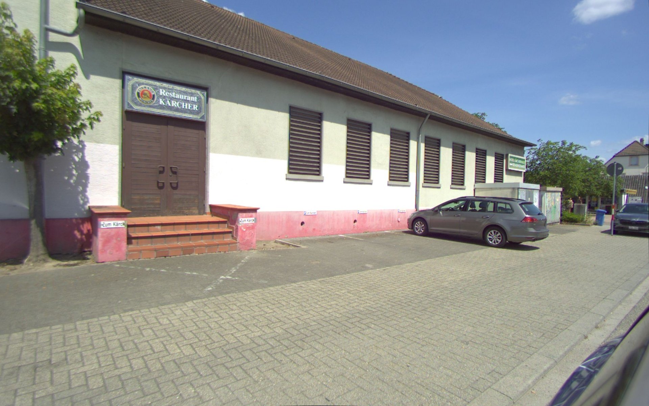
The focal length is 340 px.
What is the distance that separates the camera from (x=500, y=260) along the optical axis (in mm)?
7780

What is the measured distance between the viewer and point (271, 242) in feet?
32.3

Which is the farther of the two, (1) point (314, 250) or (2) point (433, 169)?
(2) point (433, 169)

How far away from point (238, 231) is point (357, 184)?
580 cm

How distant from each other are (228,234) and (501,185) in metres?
14.7

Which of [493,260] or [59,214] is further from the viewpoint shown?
[493,260]

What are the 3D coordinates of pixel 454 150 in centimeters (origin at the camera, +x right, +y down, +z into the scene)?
(670, -236, 1676)

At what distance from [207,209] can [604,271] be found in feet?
29.8

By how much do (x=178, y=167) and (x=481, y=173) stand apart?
1594cm

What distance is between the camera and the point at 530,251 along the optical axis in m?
9.34

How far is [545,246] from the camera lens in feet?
34.2

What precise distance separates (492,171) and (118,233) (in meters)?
19.0

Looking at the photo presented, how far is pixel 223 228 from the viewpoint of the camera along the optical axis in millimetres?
7763

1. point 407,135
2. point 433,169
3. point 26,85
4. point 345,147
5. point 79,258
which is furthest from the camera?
point 433,169

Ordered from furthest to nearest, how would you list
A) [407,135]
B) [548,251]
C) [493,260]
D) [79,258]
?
[407,135] > [548,251] > [493,260] > [79,258]

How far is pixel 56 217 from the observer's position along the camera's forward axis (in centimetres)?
676

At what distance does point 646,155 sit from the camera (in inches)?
2119

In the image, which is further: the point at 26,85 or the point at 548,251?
the point at 548,251

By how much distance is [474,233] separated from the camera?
10.6 meters

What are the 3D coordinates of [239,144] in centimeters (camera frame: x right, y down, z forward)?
(-224, -144, 927)

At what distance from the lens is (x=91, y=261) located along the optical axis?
616 cm

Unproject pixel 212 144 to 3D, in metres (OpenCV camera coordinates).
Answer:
(-2.83, -1.36, 8.78)

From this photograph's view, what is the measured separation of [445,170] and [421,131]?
269cm
